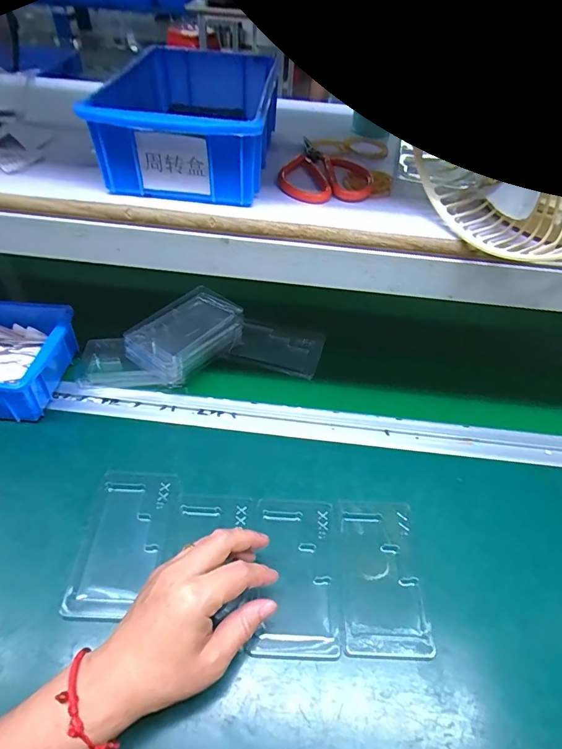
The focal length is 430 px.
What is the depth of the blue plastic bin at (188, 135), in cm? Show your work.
Endpoints: (75, 111), (276, 111)
Real size ≈ 17.9 cm
Size in the image = 276 - 75 = 201 px
Depth = focal length × real size / size in the image = 430 × 17.9 / 201 = 38.3 cm
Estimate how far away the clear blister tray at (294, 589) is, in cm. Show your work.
Endpoints: (300, 500), (292, 658)
Real size ≈ 13.9 cm
Size in the image = √((300 - 292)² + (658 - 500)²) = 158 px
Depth = focal length × real size / size in the image = 430 × 13.9 / 158 = 37.8 cm
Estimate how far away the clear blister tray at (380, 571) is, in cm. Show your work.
Endpoints: (379, 502), (390, 658)
Real size ≈ 14.0 cm
Size in the image = √((390 - 379)² + (658 - 502)²) = 156 px
Depth = focal length × real size / size in the image = 430 × 14.0 / 156 = 38.6 cm
